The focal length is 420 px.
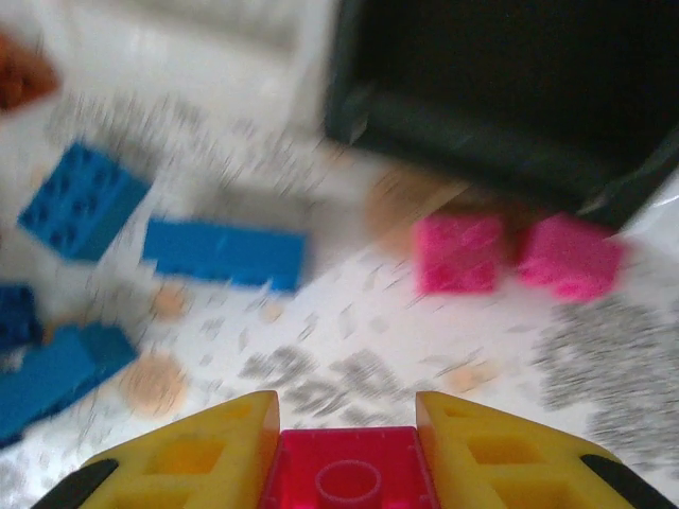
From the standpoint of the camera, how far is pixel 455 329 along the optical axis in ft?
0.599

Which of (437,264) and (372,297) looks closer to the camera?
(437,264)

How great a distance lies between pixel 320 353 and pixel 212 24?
167mm

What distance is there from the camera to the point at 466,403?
0.083 m

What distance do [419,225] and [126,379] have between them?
150 millimetres

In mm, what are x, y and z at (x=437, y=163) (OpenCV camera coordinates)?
(36, -34, 158)

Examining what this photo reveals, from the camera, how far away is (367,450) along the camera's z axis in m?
0.076

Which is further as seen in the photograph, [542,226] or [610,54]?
[610,54]

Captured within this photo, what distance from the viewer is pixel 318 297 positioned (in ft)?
0.616

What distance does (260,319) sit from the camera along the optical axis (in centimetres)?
18.8

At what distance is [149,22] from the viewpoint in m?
0.156

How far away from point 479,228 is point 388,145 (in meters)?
0.048

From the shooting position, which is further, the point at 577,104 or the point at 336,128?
the point at 577,104

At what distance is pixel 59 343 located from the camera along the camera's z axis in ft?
0.528

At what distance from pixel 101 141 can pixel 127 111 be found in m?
0.019

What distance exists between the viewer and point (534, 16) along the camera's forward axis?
7.52 inches

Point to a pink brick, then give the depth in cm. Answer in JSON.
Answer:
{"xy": [349, 471], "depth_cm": 7.2}

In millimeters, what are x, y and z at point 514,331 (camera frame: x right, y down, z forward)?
(75, 34, 181)
